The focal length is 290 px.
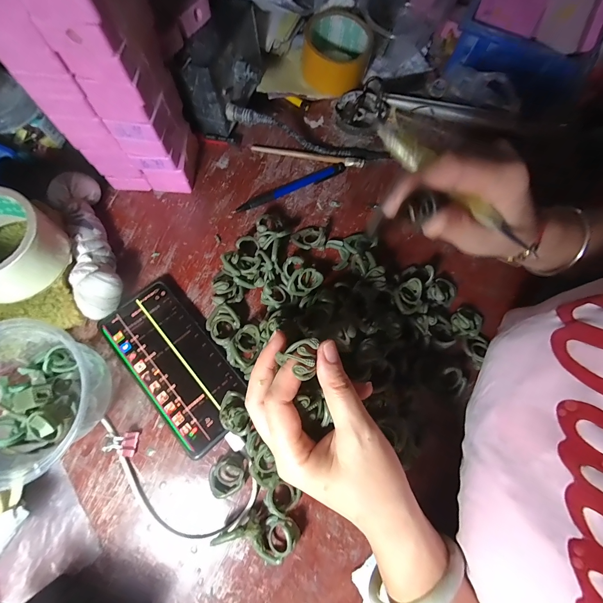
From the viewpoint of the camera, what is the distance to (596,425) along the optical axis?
0.509ft

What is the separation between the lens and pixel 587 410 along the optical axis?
0.160 metres

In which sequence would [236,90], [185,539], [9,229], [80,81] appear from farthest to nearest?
[236,90] > [9,229] > [185,539] > [80,81]

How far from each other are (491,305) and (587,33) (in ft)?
1.169

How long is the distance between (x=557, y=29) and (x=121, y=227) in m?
0.569

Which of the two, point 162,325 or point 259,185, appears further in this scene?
point 259,185

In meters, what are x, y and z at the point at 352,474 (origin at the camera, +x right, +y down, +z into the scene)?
(0.029, 0.100, 0.168)

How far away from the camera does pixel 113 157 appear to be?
0.294 metres

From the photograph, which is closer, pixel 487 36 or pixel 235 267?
pixel 235 267

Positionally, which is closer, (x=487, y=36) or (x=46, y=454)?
(x=46, y=454)

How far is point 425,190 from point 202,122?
29.5 centimetres

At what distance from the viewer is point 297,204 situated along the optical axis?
0.344 meters

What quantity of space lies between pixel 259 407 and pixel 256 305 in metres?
0.127

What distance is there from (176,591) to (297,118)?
505 millimetres

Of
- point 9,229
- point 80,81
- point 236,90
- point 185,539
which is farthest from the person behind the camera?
point 236,90

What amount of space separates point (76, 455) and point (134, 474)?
55 mm

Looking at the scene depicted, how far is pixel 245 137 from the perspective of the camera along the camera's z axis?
1.224ft

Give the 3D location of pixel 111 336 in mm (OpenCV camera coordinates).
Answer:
(-182, 33, 278)

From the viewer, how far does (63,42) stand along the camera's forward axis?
195 millimetres

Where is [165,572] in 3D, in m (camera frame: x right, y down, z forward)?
(-0.111, 0.220, 0.237)

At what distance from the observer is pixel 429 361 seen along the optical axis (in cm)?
28.7

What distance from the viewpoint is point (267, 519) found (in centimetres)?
24.6

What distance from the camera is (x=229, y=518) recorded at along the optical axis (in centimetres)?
25.0
